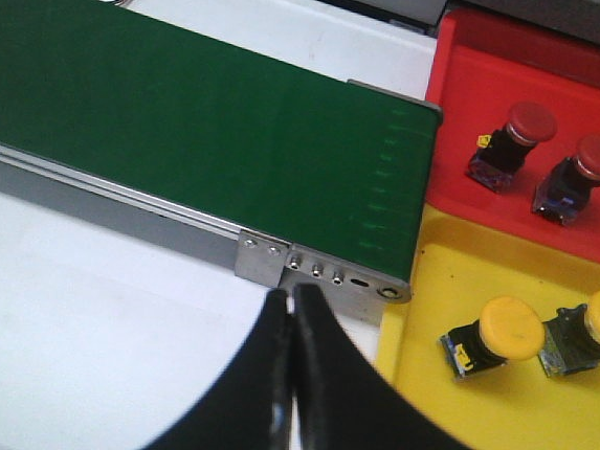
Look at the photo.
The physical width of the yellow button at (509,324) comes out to 4 centimeters.
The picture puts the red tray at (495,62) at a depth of 54 centimeters.
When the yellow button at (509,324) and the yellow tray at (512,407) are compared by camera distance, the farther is the yellow tray.
